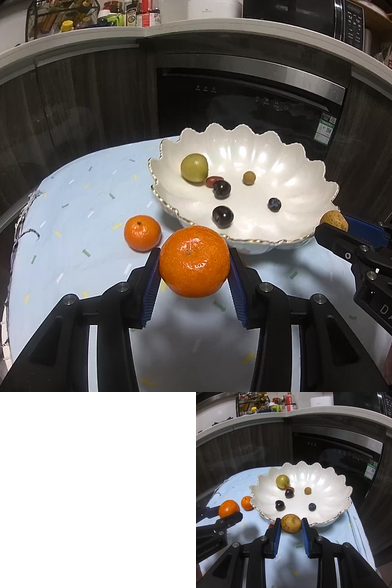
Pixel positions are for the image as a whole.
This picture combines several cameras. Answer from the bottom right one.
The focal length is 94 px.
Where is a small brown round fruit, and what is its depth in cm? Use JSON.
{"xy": [291, 523], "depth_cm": 10.5}
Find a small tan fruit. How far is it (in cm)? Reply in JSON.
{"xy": [307, 490], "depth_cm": 29.3}
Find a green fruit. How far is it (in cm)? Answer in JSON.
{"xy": [282, 481], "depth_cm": 30.6}
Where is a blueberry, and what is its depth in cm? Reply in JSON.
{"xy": [311, 506], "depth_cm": 24.3}
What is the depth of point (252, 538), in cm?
20.0
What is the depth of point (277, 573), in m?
0.14
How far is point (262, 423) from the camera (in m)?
0.46
